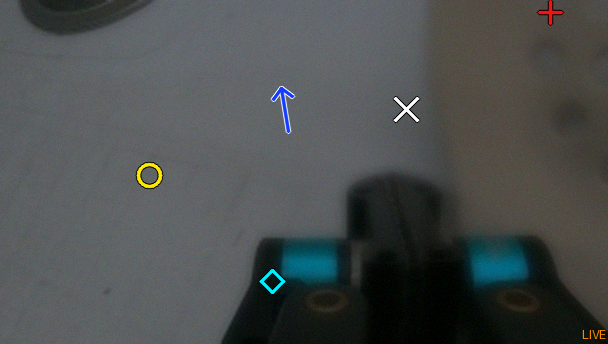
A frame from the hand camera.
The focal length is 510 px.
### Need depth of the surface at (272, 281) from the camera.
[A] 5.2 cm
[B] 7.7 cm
B

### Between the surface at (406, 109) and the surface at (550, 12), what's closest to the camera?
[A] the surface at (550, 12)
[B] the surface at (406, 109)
A

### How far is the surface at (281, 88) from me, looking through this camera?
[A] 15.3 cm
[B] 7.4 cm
A

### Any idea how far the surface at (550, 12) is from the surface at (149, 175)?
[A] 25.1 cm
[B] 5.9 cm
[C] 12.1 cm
C

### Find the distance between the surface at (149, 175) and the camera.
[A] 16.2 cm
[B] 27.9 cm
A

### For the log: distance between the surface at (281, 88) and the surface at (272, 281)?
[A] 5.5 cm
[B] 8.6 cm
B

